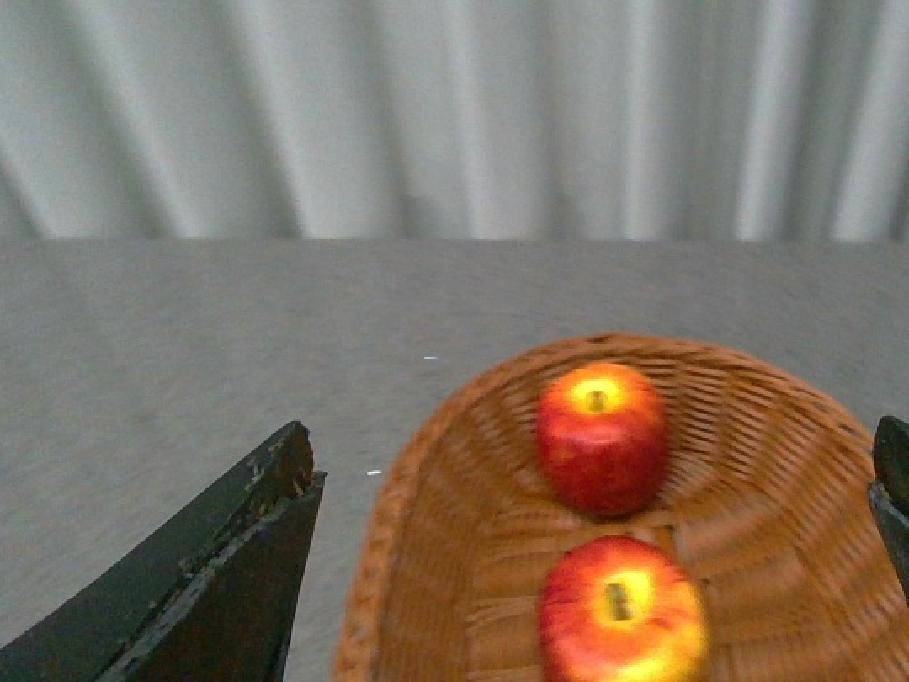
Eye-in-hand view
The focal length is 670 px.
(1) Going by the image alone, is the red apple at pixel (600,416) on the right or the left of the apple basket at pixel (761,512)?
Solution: left
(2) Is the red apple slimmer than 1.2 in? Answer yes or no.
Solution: no
